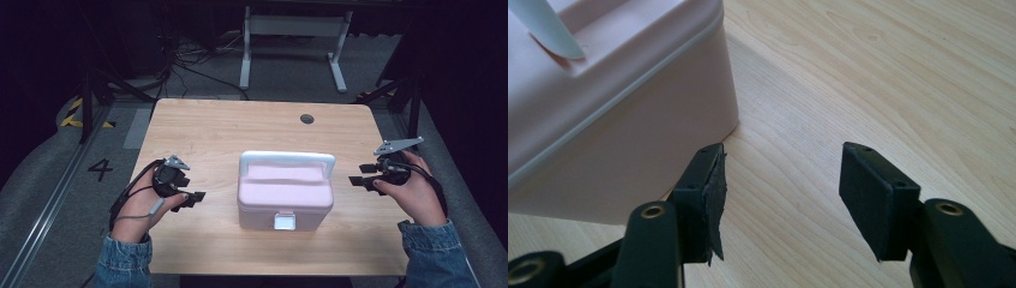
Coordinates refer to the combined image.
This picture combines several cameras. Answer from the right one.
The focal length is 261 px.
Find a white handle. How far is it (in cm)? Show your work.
Pixel: (545, 26)
Endpoints: (536, 38), (558, 18)
Apparent size = √((558 - 536)² + (38 - 18)²) = 30 px
Real size ≈ 1.1 cm
Distance = focal length · real size / apparent size = 261 · 1.1 / 30 = 9.6 cm
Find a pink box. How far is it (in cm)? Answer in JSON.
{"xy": [610, 114], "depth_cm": 12.0}
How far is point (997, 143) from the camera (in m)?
0.239
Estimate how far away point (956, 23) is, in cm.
29.2
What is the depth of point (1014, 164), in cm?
23.1
